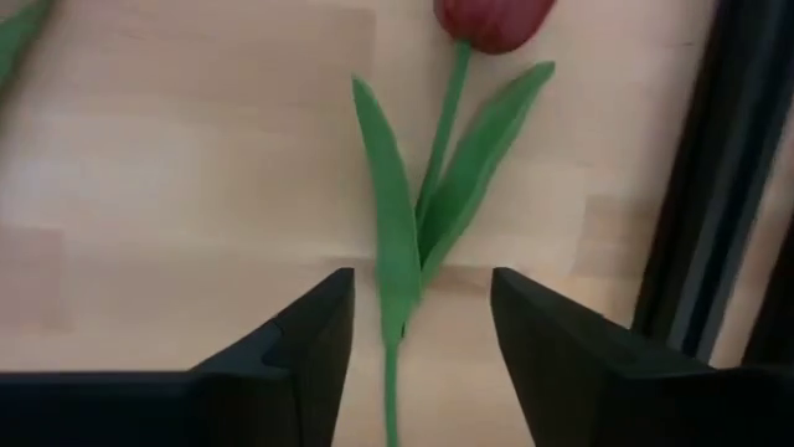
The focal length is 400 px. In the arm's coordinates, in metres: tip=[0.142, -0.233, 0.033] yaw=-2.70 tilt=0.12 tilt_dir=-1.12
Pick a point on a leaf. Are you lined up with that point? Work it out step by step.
Leaf: at (489, 137)
Where the gripper would land: (422, 240)
Error right in the picture ≈ 0.024 m
Error up in the picture ≈ 0.039 m
Picture right, in the arm's axes = (cos(yaw), sin(yaw)) = (cos(-2.70), sin(-2.70)) = (-0.904, -0.427)
Picture up, in the arm's axes = (-sin(yaw), cos(yaw)) = (0.427, -0.904)
Move = error right · picture right + error up · picture up = 0.024 · (-0.904, -0.427) + 0.039 · (0.427, -0.904) = (-0.005, -0.046) m
New position = tip + move = (0.142, -0.233) + (-0.005, -0.046) = (0.137, -0.279) m
Length of the move = √((-0.005)² + (-0.046)²) = 0.046 m
Lined up (within 0.02 m)? 0.046 ≥ 0.02, so no
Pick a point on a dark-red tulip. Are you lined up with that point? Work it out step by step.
Dark-red tulip: at (494, 24)
Where the gripper would land: (422, 240)
Error right in the picture ≈ 0.022 m
Error up in the picture ≈ 0.075 m
Picture right, in the arm's axes = (cos(yaw), sin(yaw)) = (cos(-2.70), sin(-2.70)) = (-0.904, -0.427)
Picture up, in the arm's axes = (-sin(yaw), cos(yaw)) = (0.427, -0.904)
Move = error right · picture right + error up · picture up = 0.022 · (-0.904, -0.427) + 0.075 · (0.427, -0.904) = (0.012, -0.077) m
New position = tip + move = (0.142, -0.233) + (0.012, -0.077) = (0.154, -0.310) m
Length of the move = √(0.012² + (-0.077)²) = 0.078 m
Lined up (within 0.02 m)? 0.078 ≥ 0.02, so no
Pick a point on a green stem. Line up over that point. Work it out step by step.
Green stem: at (462, 45)
Where the gripper would land: (422, 240)
Error right in the picture ≈ 0.013 m
Error up in the picture ≈ 0.069 m
Picture right, in the arm's axes = (cos(yaw), sin(yaw)) = (cos(-2.70), sin(-2.70)) = (-0.904, -0.427)
Picture up, in the arm's axes = (-sin(yaw), cos(yaw)) = (0.427, -0.904)
Move = error right · picture right + error up · picture up = 0.013 · (-0.904, -0.427) + 0.069 · (0.427, -0.904) = (0.018, -0.068) m
New position = tip + move = (0.142, -0.233) + (0.018, -0.068) = (0.160, -0.301) m
Length of the move = √(0.018² + (-0.068)²) = 0.070 m
Lined up before the move (within 0.02 m)? 0.070 ≥ 0.02, so no
